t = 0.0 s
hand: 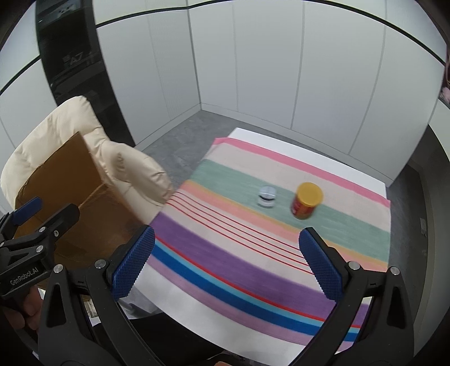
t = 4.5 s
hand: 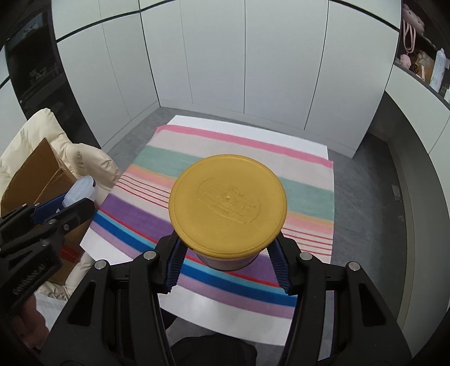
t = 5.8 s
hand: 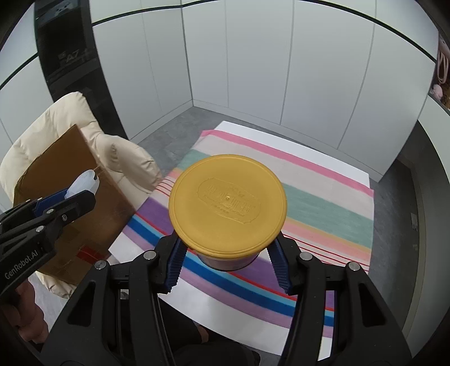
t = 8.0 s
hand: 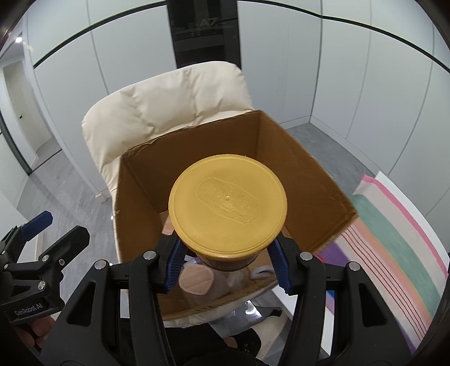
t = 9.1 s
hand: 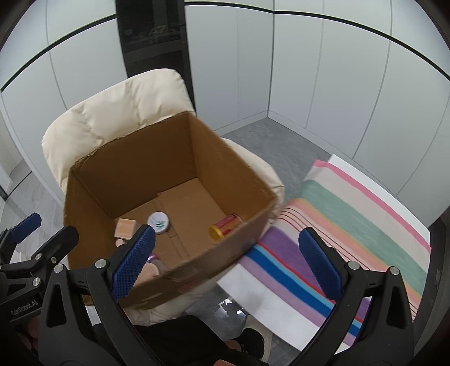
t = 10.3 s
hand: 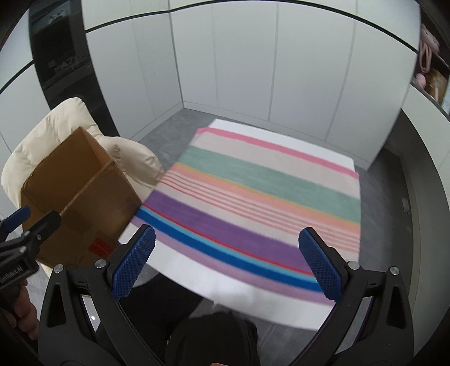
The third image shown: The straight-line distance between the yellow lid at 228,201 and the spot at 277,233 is 1.1 inches.
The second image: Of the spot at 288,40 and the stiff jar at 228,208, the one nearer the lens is the stiff jar at 228,208.
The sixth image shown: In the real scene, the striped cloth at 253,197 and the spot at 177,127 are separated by 48.8 inches, point to point.
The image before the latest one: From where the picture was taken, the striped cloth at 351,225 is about 13.4 inches away.
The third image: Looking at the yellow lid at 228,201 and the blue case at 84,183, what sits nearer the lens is the yellow lid.
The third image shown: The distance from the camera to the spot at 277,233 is 2.8 inches.
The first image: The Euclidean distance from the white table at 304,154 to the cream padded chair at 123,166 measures 20.8 inches.
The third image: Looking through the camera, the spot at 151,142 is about 50.6 inches away.
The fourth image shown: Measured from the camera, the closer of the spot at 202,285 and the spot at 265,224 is the spot at 265,224.
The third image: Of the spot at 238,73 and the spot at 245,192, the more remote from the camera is the spot at 238,73.
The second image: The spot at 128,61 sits 39.5 inches from the camera.
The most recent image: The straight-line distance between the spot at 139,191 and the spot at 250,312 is 17.9 inches.
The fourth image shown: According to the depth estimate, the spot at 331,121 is 48.6 inches from the camera.
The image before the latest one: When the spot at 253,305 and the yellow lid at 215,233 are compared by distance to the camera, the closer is the spot at 253,305.
